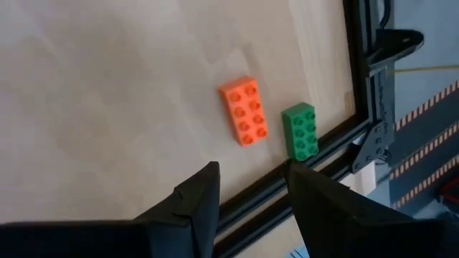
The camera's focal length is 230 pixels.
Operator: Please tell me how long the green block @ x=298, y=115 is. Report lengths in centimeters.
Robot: The estimate for the length of the green block @ x=298, y=115 is 6.7 centimeters.
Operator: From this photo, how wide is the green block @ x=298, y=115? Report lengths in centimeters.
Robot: The real-world width of the green block @ x=298, y=115 is close to 3.4 centimeters.
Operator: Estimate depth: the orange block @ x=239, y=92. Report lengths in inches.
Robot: In camera coordinates, the orange block @ x=239, y=92 has a depth of 8.3 inches.
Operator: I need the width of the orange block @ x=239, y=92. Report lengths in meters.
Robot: The orange block @ x=239, y=92 is roughly 0.032 meters across.
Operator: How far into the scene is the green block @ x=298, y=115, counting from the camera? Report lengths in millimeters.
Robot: In camera coordinates, the green block @ x=298, y=115 has a depth of 251 millimeters.
